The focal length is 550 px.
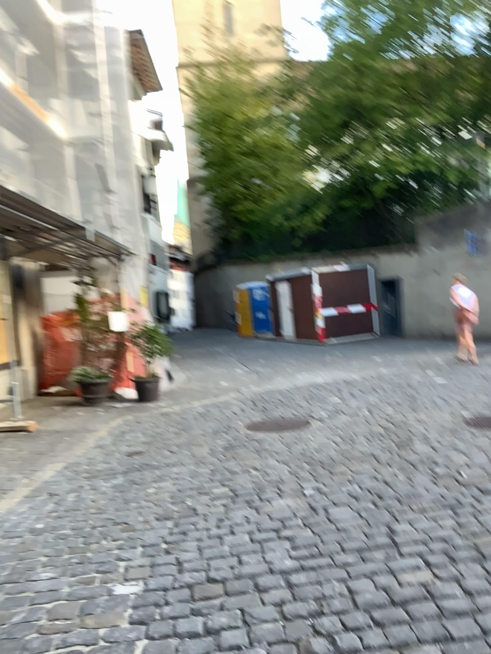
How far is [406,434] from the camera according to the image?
190 inches

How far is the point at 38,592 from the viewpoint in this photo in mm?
2670

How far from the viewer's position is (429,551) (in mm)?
2705

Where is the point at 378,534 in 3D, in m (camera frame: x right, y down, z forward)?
(0.73, 1.16, 2.96)

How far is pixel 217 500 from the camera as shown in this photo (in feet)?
12.0

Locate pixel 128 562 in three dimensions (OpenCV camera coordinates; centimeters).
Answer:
(-62, 128, 290)

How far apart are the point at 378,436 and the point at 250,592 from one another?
102 inches

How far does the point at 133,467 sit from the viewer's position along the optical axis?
4.56m

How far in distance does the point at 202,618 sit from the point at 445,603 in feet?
3.34

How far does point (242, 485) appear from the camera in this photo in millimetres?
3912

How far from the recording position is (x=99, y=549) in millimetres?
3084

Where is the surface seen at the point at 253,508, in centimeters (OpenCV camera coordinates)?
(6, 120, 348)

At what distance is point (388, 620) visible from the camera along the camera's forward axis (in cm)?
219

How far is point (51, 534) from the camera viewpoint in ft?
11.1
